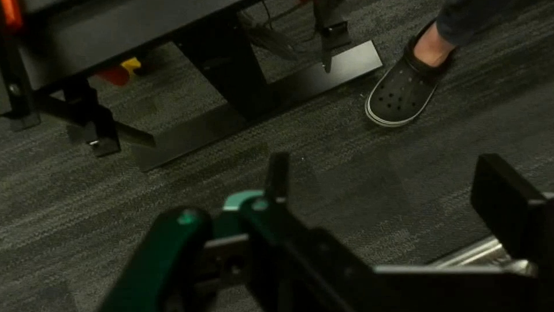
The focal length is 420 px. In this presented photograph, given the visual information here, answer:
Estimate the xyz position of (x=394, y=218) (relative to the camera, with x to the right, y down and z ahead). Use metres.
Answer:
(0.290, 0.154, 1.024)

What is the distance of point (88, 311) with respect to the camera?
1.085 meters

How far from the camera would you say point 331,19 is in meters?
0.371

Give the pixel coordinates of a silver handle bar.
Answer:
(487, 251)

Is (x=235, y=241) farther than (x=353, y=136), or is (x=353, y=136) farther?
(x=353, y=136)

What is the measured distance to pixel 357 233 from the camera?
1.030 meters

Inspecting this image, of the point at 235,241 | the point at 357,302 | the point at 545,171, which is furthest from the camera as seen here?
the point at 545,171

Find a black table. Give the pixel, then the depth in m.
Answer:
(168,14), 0.321 m

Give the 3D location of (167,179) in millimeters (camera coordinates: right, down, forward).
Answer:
(-279, 59, 1111)

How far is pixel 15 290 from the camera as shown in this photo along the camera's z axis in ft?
3.663

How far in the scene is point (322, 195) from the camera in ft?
3.458

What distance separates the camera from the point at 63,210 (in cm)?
113.3

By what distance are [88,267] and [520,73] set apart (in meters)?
1.194

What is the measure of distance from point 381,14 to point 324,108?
292 millimetres

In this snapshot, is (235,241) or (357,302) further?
(235,241)

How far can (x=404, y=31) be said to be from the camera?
1.085 m

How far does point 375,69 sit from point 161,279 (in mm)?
1016

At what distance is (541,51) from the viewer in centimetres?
103.5

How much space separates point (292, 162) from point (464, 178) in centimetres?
42.8
